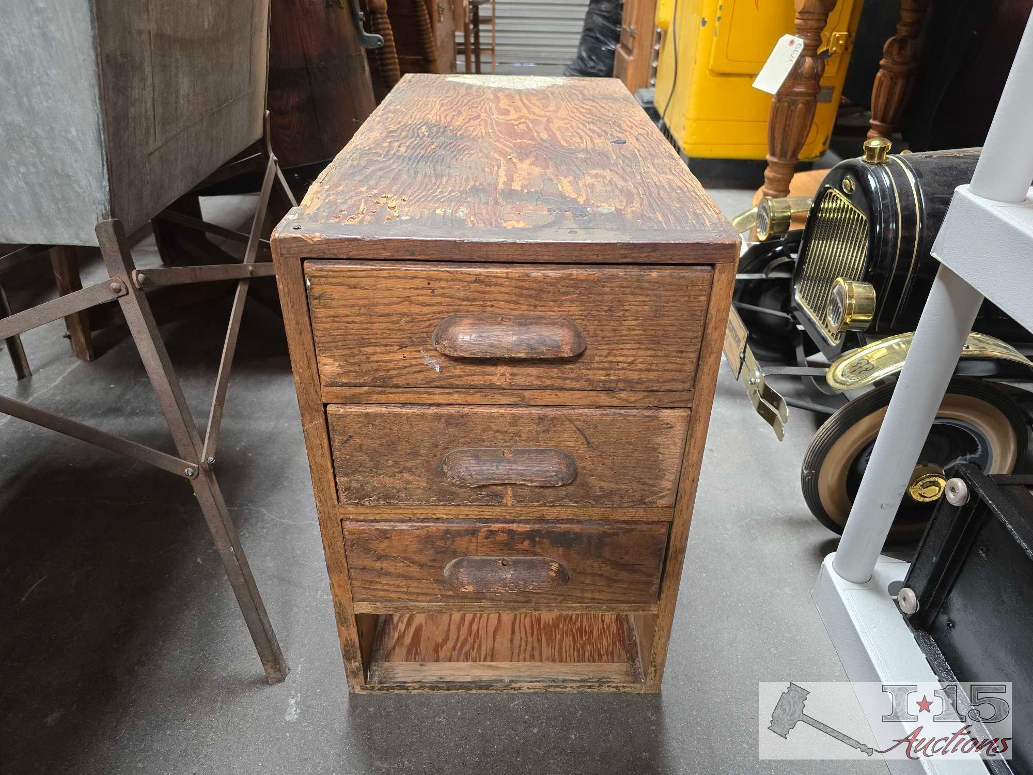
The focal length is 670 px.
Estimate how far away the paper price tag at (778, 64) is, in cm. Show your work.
Edges: (796, 35), (763, 91)
Real span ~ 17.2 cm
Span in pixels = sqrt((796 - 763)**2 + (91 - 35)**2) = 65 px
Distance from the camera = focal length * real span / span in pixels = 670 * 17.2 / 65 = 177.3 cm
